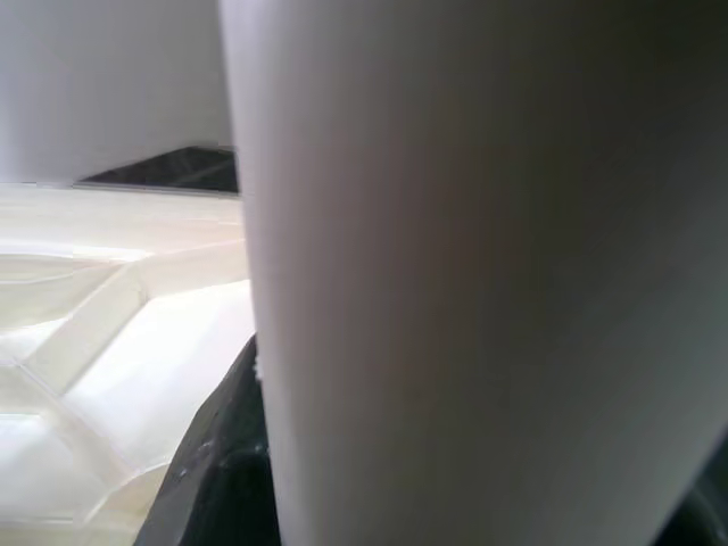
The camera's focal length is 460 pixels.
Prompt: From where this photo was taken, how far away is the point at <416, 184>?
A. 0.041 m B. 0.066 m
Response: B. 0.066 m

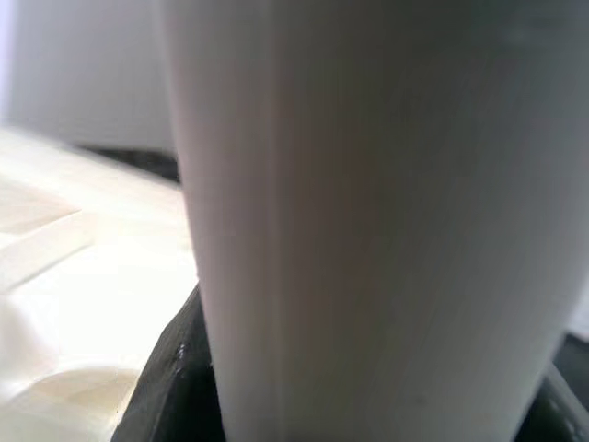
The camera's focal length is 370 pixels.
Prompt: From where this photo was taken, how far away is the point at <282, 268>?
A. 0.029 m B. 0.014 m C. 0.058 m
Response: C. 0.058 m

